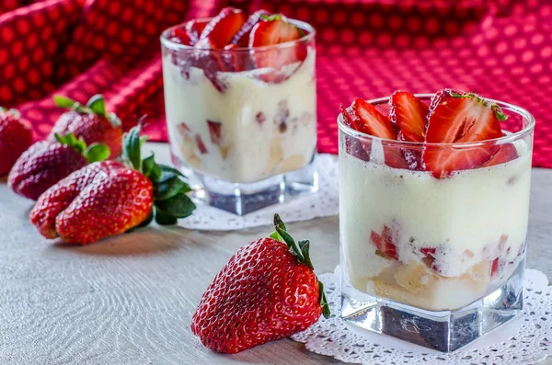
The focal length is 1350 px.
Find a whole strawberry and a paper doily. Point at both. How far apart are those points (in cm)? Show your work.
Whole strawberry: pixel (111, 198), depth ~ 60.0 cm
Paper doily: pixel (285, 210), depth ~ 64.4 cm
Difference in the image plane ~ 7.8 cm
Depth difference = 64.4 - 60.0 = 4.4 cm
Total distance = sqrt(difference in the image plane**2 + depth difference**2) = sqrt(7.8**2 + 4.4**2) = 9.0 cm
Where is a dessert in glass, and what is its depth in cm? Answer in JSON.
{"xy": [433, 214], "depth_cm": 47.6}
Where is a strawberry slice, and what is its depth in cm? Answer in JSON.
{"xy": [460, 130], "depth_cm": 47.5}
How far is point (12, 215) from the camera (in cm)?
64.8
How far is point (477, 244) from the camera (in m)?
0.482
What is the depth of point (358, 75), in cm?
83.5
